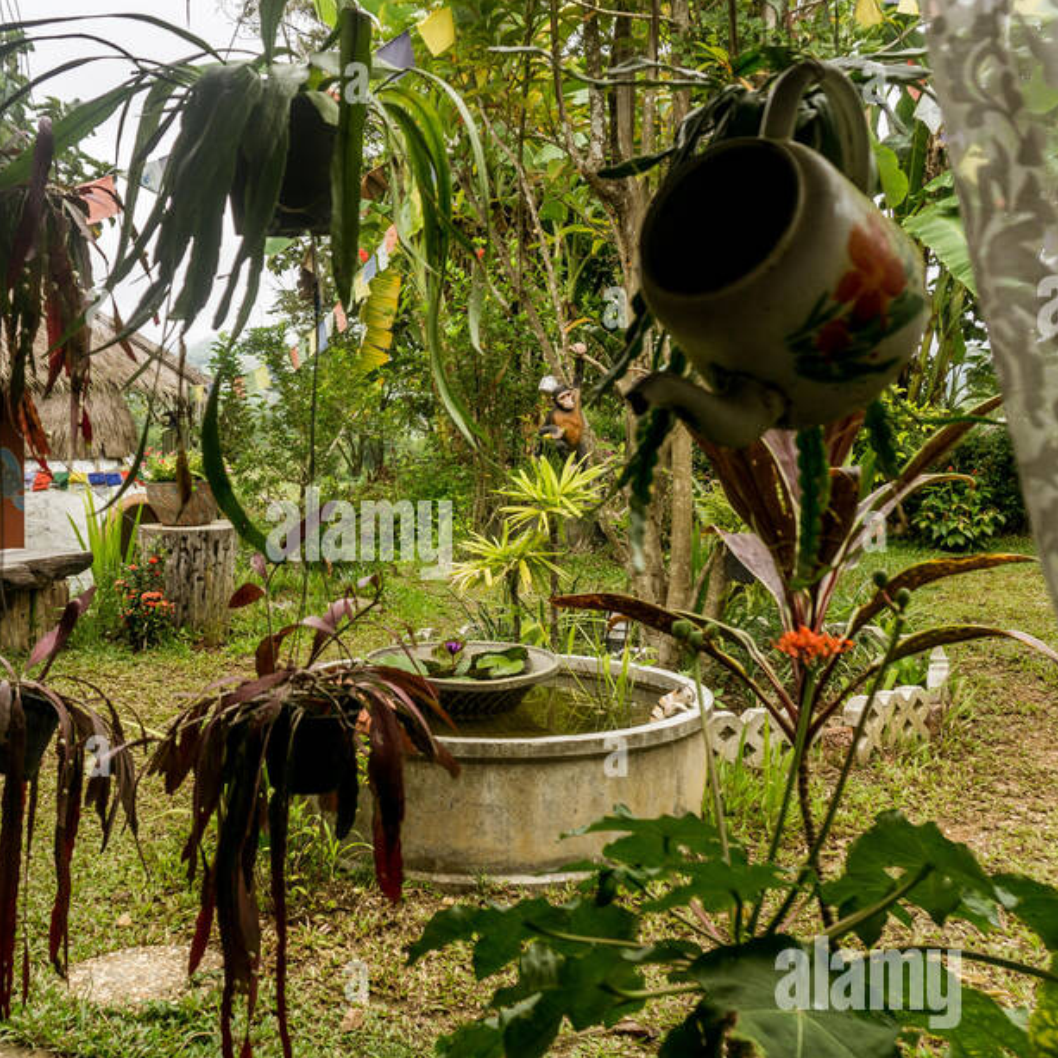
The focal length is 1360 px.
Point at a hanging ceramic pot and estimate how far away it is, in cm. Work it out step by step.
Pixel: (782, 275)
Edge pixels: (749, 440), (813, 59)
Apparent span = sqrt((813 - 749)**2 + (440 - 59)**2) = 386 px
Physical span ~ 23.6 cm
Distance from the camera = focal length * physical span / apparent span = 1360 * 23.6 / 386 = 83.2 cm
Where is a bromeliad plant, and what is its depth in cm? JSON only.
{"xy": [275, 772], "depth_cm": 122.9}
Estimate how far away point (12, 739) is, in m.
1.324
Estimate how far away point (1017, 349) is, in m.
0.841
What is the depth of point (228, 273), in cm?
108.3
